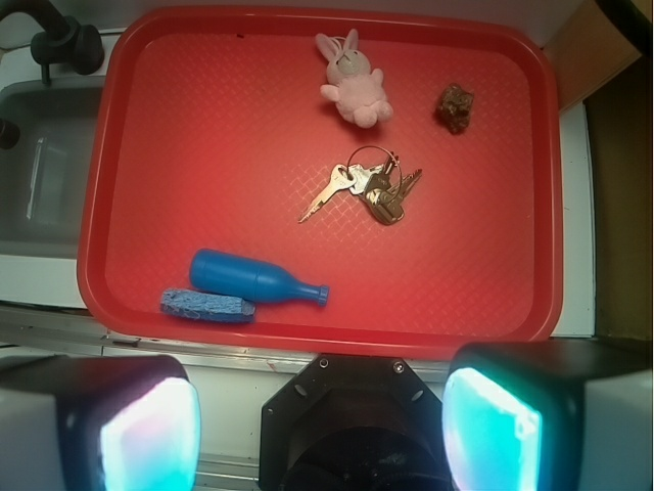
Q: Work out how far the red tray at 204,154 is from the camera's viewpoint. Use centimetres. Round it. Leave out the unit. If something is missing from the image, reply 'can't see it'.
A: 31
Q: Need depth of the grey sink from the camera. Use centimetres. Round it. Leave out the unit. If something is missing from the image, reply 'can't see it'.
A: 32
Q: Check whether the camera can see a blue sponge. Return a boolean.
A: true
